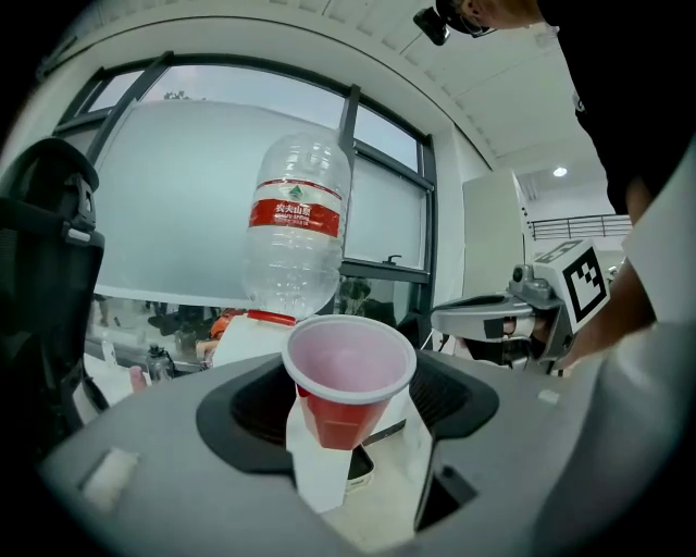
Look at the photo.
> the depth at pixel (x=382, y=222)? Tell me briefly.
110.9 cm, roughly.
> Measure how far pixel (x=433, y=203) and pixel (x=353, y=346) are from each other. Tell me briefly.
Roughly 156.1 cm in a straight line.
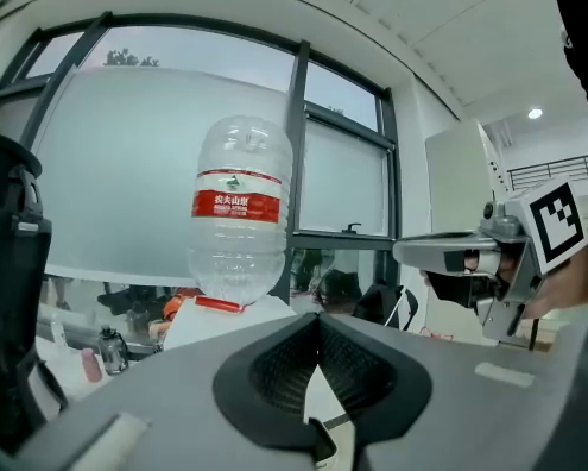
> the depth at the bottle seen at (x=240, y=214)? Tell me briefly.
34.1 cm, roughly.
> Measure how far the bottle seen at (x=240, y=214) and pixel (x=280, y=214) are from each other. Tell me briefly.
Roughly 9.7 cm in a straight line.
